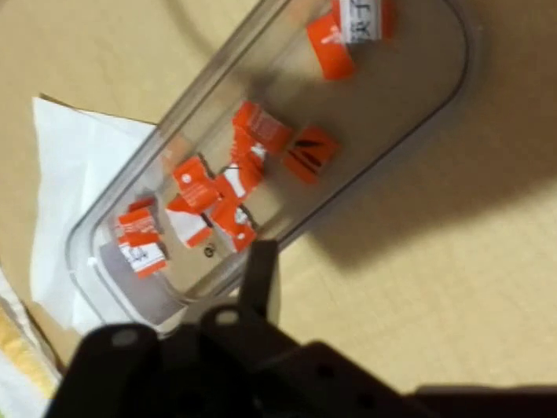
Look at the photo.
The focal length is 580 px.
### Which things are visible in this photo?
The photo shows a clear container holding small orange-and-white pieces, a white paper-like sheet, a light wooden-looking surface and part of a black gripper.

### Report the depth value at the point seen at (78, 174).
The camera is 15.2 in from the point seen at (78, 174).

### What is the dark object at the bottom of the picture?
It appears to be part of a black robotic or hand-held gripper.

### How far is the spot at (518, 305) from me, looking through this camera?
The camera is 10.3 in from the spot at (518, 305).

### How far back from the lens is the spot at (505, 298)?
It's 10.4 in away.

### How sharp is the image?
Somewhat blurry.

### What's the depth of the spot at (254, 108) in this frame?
11.6 in or so.

